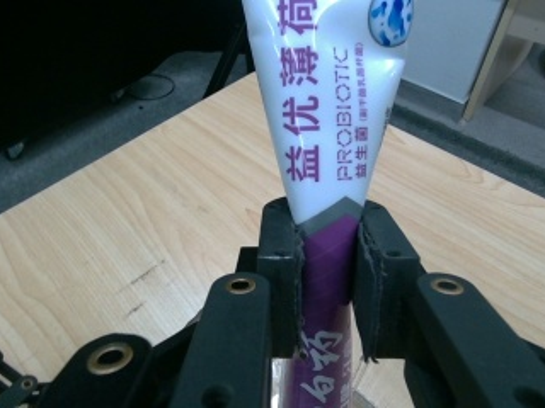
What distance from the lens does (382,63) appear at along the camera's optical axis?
81mm

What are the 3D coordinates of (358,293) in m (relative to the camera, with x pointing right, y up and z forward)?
(0.020, -0.021, 0.086)

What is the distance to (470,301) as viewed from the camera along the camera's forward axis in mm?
63

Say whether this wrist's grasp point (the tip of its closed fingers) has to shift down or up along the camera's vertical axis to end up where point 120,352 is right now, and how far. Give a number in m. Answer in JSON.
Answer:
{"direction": "down", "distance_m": 0.017}

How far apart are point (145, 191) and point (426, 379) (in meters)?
0.320

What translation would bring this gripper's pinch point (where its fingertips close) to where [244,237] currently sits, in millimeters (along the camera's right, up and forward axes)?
(-36, -21, 194)

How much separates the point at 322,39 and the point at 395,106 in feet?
4.811

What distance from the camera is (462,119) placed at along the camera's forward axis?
1.304 metres

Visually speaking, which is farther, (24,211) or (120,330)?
(24,211)

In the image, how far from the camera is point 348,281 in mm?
90

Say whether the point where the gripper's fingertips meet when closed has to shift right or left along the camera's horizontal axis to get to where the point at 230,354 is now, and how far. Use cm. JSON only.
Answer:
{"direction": "left", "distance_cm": 2.0}

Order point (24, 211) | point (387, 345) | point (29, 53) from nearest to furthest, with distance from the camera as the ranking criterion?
point (387, 345)
point (24, 211)
point (29, 53)

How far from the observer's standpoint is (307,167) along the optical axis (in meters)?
0.086

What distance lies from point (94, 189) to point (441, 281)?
34.6 centimetres

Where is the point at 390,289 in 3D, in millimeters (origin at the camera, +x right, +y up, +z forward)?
(24, -17, 74)

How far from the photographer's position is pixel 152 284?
0.283m

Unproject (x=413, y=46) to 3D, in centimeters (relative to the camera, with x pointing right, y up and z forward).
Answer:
(50.6, 56.6, 130.2)

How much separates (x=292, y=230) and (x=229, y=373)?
4.1 centimetres

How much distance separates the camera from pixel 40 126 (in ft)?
4.322

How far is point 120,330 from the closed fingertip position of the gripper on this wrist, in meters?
0.208

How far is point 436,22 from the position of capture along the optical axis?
47.01 inches

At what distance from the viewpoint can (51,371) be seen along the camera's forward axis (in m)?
0.246

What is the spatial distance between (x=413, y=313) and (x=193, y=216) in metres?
0.270

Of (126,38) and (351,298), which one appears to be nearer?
(351,298)

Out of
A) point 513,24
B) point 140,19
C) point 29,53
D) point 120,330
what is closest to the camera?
point 120,330

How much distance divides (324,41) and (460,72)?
1.373 m

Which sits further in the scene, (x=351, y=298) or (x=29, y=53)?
(x=29, y=53)
